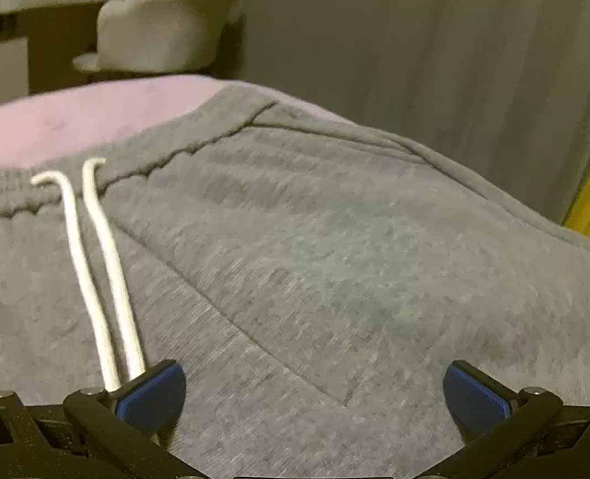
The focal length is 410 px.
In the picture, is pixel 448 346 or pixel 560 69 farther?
pixel 560 69

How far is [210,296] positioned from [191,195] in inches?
2.86

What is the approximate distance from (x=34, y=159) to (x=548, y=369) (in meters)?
0.280

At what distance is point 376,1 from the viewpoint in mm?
1012

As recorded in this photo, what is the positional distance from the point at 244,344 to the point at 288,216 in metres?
0.082

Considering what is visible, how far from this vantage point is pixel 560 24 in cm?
71.4

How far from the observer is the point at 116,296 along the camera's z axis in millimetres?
128

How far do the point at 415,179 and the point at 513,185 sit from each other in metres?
0.785

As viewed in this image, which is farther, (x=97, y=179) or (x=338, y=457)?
(x=97, y=179)

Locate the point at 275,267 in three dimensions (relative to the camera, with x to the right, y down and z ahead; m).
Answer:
(-0.007, 0.010, 0.154)

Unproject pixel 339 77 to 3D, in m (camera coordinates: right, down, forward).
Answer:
(0.127, -0.481, 1.165)

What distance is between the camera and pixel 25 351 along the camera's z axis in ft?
0.336

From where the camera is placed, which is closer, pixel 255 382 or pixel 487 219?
pixel 255 382

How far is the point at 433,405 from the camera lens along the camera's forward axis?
0.356 ft

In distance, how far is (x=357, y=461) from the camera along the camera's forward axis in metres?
0.091

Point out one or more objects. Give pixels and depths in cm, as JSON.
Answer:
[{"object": "pink bed cover", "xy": [34, 123], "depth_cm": 27.0}]

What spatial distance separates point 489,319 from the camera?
14.5 cm

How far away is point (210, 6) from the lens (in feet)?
3.709
